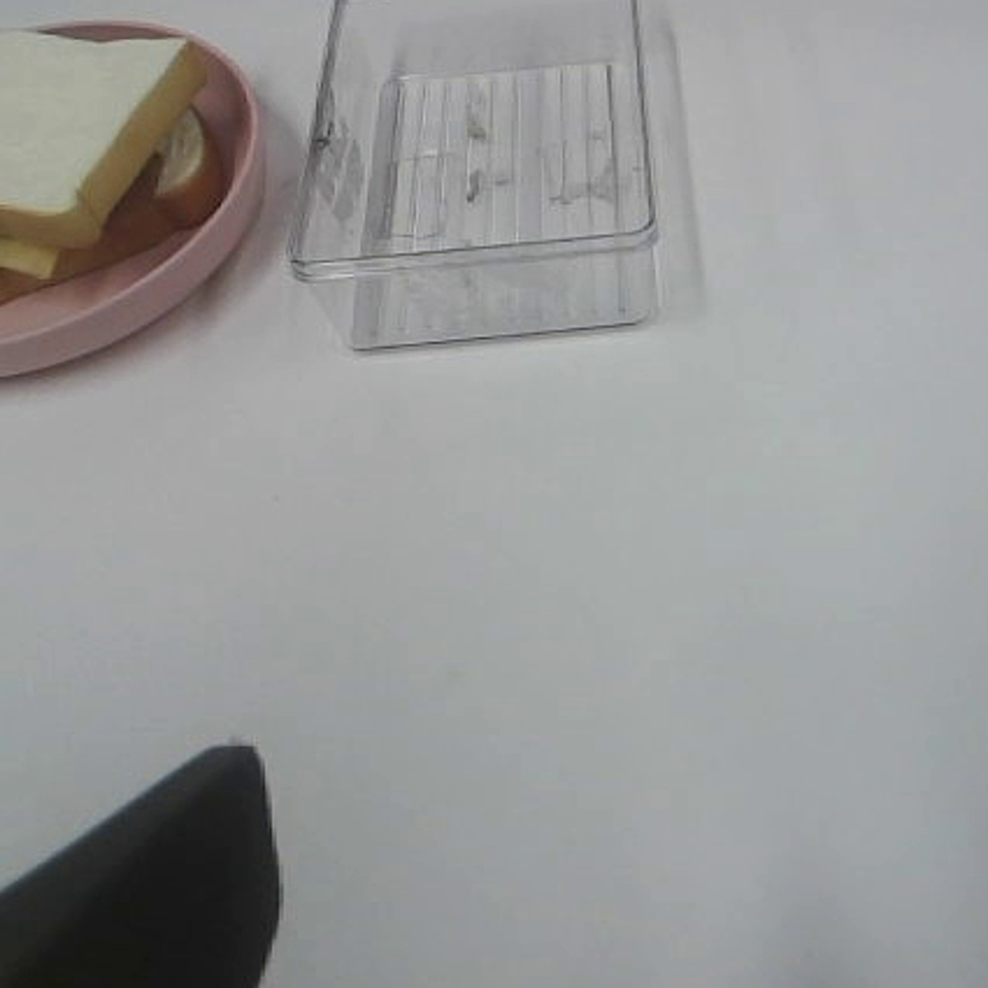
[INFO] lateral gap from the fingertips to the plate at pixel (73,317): 21.4cm left
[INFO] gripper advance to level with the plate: 33.4cm
